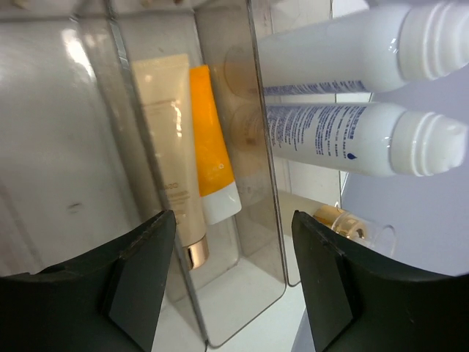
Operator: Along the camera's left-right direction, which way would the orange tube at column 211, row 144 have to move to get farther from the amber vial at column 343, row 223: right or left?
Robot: left
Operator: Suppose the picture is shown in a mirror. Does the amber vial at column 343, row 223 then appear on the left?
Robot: yes
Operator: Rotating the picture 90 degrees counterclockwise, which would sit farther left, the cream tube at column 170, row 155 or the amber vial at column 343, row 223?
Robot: the cream tube
